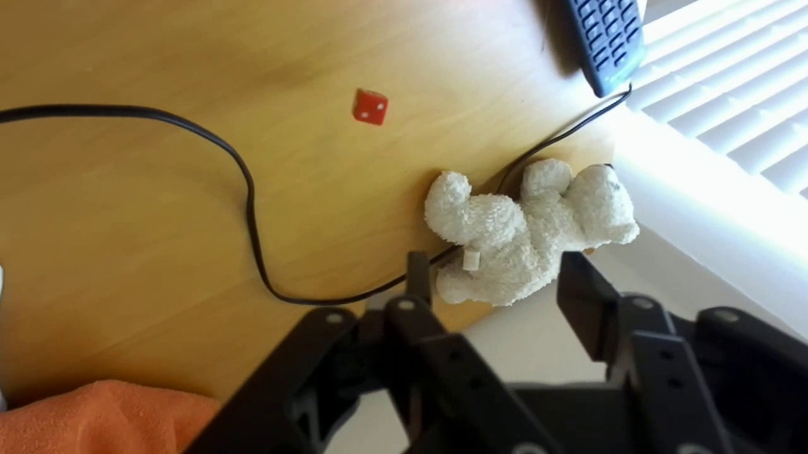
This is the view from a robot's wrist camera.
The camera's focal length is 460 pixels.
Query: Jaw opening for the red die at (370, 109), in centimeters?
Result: 2.2 centimeters
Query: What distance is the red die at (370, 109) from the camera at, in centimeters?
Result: 30.3 centimeters
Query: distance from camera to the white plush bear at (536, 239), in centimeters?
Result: 39.7 centimeters
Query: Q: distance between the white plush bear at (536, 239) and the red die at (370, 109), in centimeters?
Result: 18.6 centimeters
